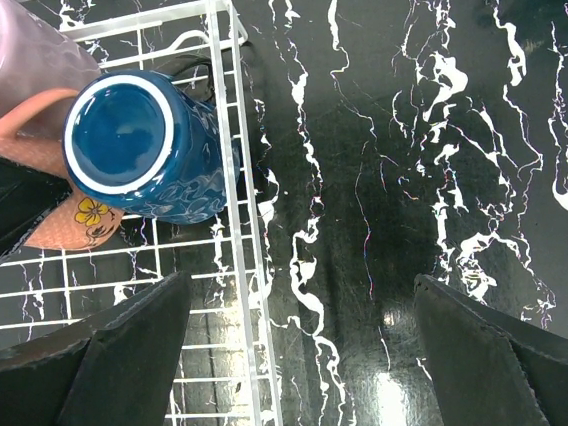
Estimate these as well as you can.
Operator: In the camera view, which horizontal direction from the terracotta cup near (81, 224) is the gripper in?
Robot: Right
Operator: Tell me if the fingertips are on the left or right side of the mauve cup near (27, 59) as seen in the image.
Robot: Right
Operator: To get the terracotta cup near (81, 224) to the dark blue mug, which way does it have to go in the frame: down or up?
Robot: Up
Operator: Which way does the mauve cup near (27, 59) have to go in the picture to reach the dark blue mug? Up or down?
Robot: Down
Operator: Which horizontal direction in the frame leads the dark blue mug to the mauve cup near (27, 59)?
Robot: Left
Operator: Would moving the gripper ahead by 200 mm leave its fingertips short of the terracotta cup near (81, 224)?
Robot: No
